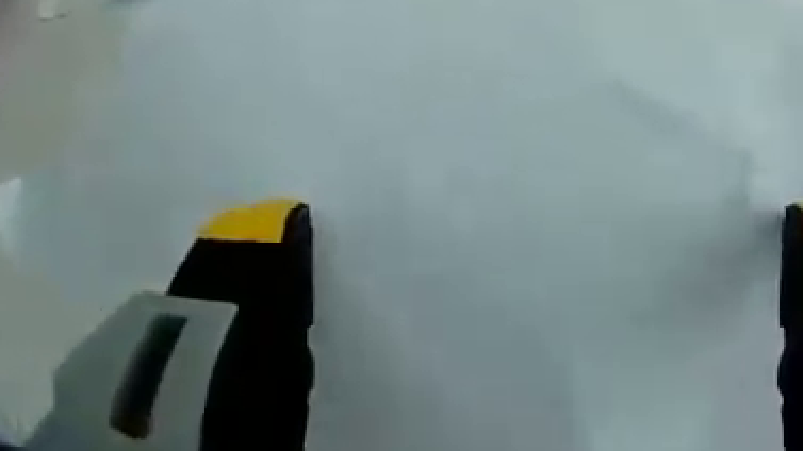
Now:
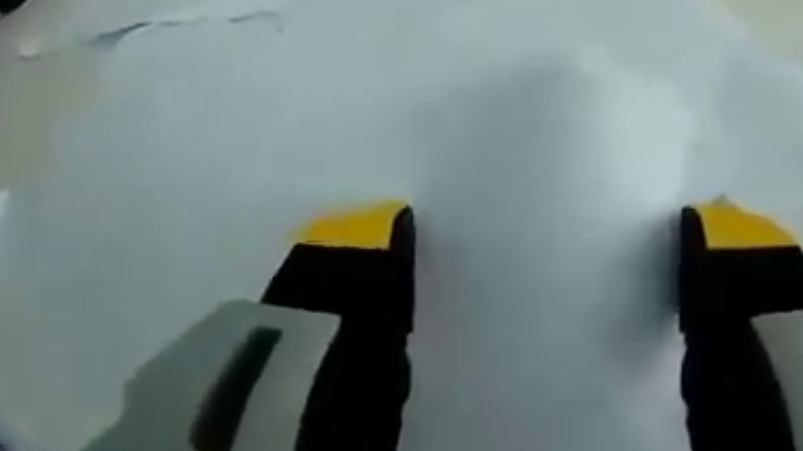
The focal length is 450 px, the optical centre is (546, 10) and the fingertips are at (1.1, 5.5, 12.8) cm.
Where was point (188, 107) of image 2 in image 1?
[212, 74]
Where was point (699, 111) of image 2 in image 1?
[752, 92]
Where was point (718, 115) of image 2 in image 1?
[773, 96]
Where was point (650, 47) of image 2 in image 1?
[702, 17]
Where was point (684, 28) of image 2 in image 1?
out of view
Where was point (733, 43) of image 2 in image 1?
[788, 18]
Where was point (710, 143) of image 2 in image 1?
[762, 127]
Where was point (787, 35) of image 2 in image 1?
out of view
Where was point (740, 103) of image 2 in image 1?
[794, 84]
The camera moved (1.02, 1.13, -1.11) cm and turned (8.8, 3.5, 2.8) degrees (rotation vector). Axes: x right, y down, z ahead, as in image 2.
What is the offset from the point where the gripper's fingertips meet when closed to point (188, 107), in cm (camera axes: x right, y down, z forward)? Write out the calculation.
In image 1: (212, 74)
Lens distortion: too large to triangulate
Depth ≈ 15.1 cm
Right of the camera ≈ -16.1 cm
Down from the camera ≈ 4.4 cm
Offset = (right, down, depth) − fingertips = (-16.1, 4.4, 15.1) − (1.1, 5.5, 12.8) = (-17.2, -1.1, 2.3) cm
If I closed now, would that point be between the fingertips? no
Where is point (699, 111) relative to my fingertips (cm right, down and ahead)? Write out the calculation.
In image 1: (752, 92)
Lens distortion: large, but it has little effect on this depth
With the camera's turn undone = (752, 92) rotated by (-8.8, -3.5, -2.8) degrees = (732, 153)
Disparity in y = 153 − 111 = 42 px
Pixels from centre = 153 − 10 = 143 px
Depth = (focal length × move down − pixels from centre × move ahead) / disparity = (450 × 1.13 − 143 × (-1.11)) / 42 = (508.5 − (-158.73)) / 42 = 667.23 / 42 = 15.9 cm
Right of the camera ≈ 5.8 cm
Down from the camera ≈ 3.8 cm
Offset = (right, down, depth) − fingertips = (5.8, 3.8, 15.9) − (1.1, 5.5, 12.8) = (4.7, -1.7, 3.1) cm
If I closed now, would that point be between the fingertips? no
